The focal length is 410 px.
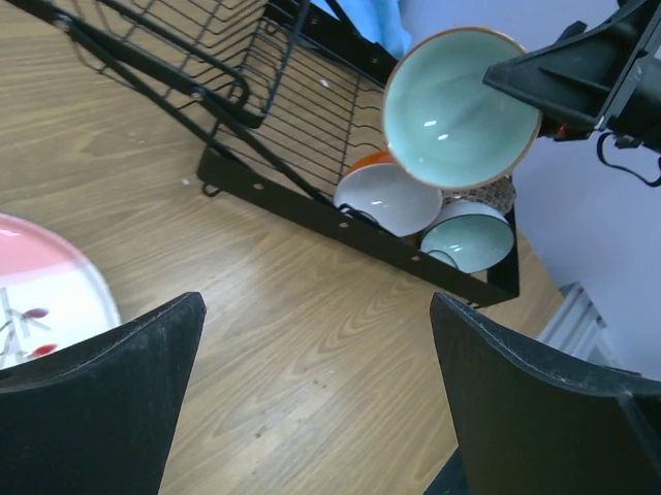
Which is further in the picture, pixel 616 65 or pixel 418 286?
pixel 418 286

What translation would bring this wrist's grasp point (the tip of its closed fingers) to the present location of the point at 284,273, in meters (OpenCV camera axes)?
(-0.045, 0.004, 0.281)

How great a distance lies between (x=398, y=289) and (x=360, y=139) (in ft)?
0.708

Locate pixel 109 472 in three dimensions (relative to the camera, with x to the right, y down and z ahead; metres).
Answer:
(-0.050, 0.049, 0.089)

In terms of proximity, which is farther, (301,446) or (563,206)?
(563,206)

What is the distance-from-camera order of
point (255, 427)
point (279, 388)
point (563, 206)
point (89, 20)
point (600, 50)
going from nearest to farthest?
point (600, 50)
point (255, 427)
point (279, 388)
point (89, 20)
point (563, 206)

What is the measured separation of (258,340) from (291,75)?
0.352m

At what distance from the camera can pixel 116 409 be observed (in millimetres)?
91

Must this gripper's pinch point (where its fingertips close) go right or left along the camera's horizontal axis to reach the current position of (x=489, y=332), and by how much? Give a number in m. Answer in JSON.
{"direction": "right", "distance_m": 0.046}

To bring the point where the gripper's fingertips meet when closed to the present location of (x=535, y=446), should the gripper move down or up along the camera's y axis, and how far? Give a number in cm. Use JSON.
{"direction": "down", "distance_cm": 1.7}

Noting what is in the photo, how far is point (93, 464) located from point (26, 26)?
46.3 cm

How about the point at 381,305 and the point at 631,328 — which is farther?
the point at 631,328

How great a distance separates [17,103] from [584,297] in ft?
2.726

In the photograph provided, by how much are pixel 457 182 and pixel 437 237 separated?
0.581 feet

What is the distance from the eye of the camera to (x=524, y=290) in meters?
0.635

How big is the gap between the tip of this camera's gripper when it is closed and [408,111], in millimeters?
232

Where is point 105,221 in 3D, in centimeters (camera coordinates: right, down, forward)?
(-20.2, -2.8, 35.7)

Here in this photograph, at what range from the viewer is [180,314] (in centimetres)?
12.9

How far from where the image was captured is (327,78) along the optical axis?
0.569 m

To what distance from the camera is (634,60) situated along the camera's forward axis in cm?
26.2

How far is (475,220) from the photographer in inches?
18.72

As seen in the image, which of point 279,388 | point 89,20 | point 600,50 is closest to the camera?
point 600,50

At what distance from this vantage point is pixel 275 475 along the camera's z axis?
0.356 m

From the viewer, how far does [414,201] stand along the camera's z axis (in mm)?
452

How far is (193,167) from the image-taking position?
418mm

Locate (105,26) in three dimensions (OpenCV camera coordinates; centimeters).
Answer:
(-24.1, -24.0, 42.4)

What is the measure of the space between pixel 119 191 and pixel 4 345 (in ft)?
0.535
